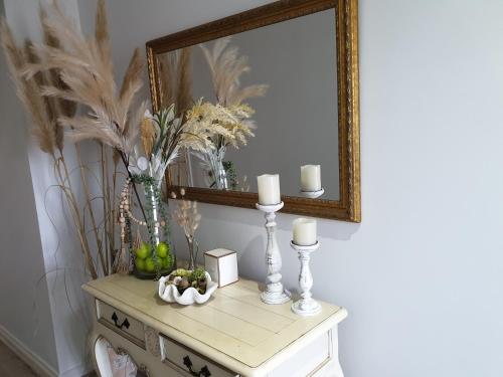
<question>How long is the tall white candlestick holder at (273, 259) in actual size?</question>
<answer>0.30 m</answer>
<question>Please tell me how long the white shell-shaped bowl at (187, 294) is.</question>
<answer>0.17 m</answer>
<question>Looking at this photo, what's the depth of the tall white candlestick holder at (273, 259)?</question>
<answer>1.81 m</answer>
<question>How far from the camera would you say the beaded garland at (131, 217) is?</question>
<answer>2.11 m</answer>
